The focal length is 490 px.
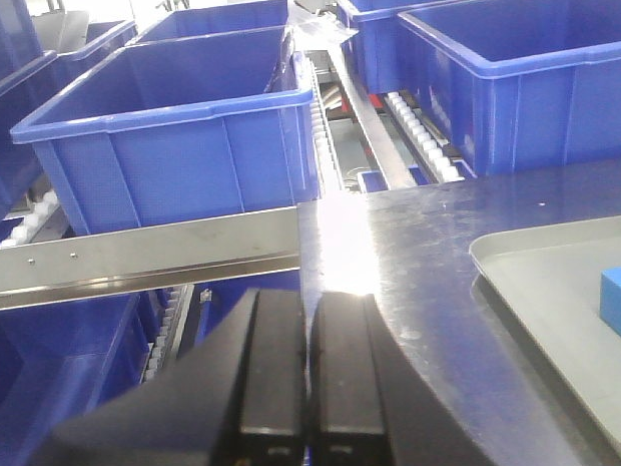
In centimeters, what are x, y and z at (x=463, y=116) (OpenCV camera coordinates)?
(21.3, -16.3, 69.0)

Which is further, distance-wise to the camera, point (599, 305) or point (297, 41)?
point (297, 41)

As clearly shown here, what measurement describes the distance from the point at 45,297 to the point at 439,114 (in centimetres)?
66.2

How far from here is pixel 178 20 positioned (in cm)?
135.6

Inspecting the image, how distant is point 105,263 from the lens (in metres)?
0.655

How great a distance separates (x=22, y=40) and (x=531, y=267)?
3.003 ft

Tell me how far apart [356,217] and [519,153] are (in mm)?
233

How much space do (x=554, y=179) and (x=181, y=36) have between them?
1132 mm

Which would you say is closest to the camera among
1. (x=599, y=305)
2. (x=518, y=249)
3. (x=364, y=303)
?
(x=364, y=303)

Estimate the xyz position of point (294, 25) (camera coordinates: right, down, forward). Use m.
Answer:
(-0.027, -0.368, 0.861)

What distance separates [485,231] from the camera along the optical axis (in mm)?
483

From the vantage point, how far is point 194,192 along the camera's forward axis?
0.616 metres

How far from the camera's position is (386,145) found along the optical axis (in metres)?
0.756

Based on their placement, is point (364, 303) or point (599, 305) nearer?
point (364, 303)

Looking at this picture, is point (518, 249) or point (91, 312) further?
point (91, 312)

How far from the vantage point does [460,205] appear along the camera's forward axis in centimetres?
54.4

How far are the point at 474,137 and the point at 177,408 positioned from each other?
0.634m

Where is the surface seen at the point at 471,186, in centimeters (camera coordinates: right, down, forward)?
(18.9, -5.4, 58.5)

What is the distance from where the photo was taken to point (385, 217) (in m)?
0.539

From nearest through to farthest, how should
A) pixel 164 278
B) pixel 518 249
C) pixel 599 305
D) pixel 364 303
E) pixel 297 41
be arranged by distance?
pixel 364 303
pixel 599 305
pixel 518 249
pixel 164 278
pixel 297 41

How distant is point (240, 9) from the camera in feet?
4.436

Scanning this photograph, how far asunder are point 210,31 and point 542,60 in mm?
1049

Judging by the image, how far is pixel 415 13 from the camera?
3.078 ft
